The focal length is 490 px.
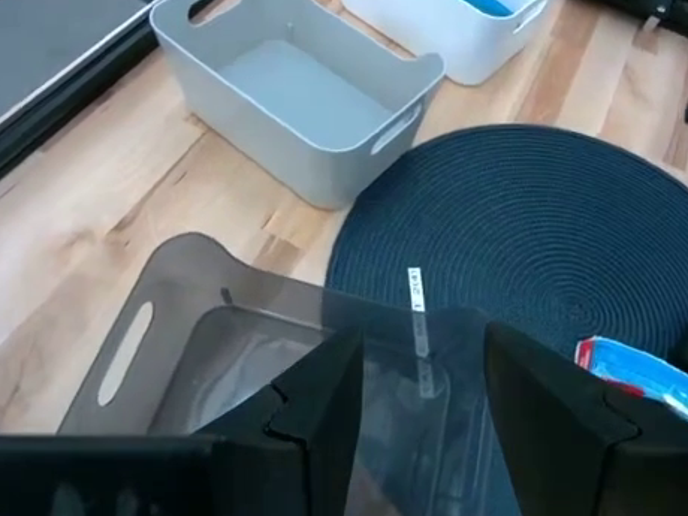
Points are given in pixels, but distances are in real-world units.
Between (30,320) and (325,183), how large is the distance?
214mm

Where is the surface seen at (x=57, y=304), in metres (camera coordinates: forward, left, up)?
(0.338, 0.190, -0.031)

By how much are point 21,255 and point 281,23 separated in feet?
0.956

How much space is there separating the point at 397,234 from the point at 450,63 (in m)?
0.193

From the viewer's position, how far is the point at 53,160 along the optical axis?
0.392 m

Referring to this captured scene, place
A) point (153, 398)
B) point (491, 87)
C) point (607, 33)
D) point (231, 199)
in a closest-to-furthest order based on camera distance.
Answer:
1. point (153, 398)
2. point (231, 199)
3. point (491, 87)
4. point (607, 33)

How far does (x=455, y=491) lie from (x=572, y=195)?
10.48 inches

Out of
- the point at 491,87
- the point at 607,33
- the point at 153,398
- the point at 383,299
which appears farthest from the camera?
the point at 607,33

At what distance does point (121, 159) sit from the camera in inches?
15.65

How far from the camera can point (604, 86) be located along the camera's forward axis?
48.3cm

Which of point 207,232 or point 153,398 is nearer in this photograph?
point 153,398

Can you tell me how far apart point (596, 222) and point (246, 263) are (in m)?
0.291

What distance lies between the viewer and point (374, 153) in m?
0.364

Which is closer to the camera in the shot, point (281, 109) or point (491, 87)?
point (281, 109)

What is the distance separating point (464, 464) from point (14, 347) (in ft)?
0.970

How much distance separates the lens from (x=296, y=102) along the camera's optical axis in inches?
17.15

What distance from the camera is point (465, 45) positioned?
1.411 feet

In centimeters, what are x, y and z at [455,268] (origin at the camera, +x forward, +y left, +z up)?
(36.8, -8.6, -0.8)

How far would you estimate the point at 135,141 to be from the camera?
40.7 centimetres

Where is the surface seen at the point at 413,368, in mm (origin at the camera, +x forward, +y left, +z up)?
(329, -48, -76)

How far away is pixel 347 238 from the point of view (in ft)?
1.230

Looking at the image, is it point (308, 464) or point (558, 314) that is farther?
point (558, 314)

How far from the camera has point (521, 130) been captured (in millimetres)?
442
